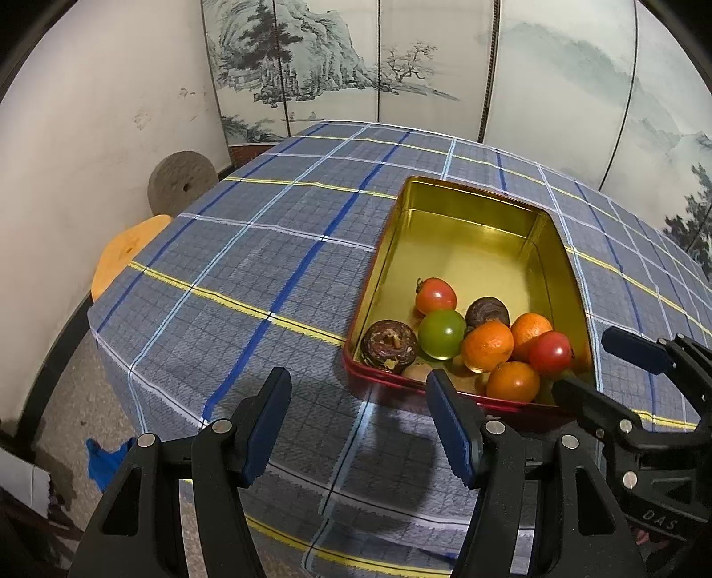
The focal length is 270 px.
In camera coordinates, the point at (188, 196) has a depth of 49.1 in.
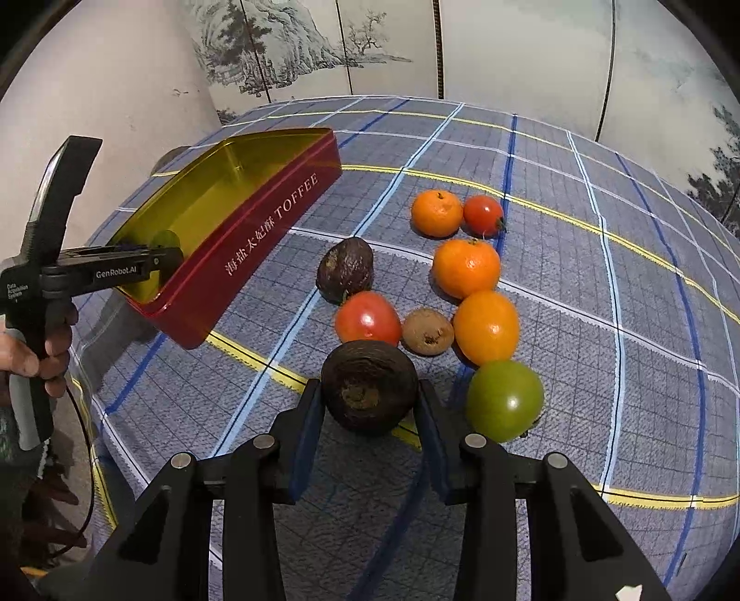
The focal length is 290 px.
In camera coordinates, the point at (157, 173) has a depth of 17.1 in.
